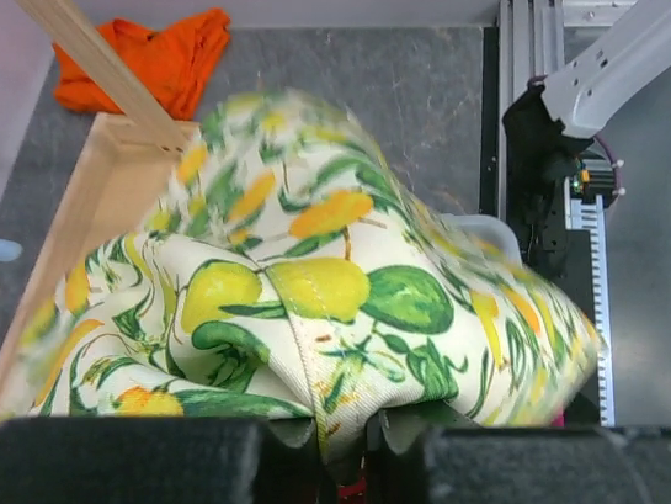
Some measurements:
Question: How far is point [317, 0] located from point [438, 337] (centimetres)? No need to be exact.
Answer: 77 centimetres.

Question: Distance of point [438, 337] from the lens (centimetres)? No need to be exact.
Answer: 10 centimetres.

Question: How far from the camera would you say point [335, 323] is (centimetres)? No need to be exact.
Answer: 9 centimetres.

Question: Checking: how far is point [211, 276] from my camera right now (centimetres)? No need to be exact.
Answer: 10 centimetres.

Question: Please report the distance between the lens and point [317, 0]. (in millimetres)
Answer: 757 millimetres.

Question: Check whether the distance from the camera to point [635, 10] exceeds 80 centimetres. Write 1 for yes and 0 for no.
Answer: 0

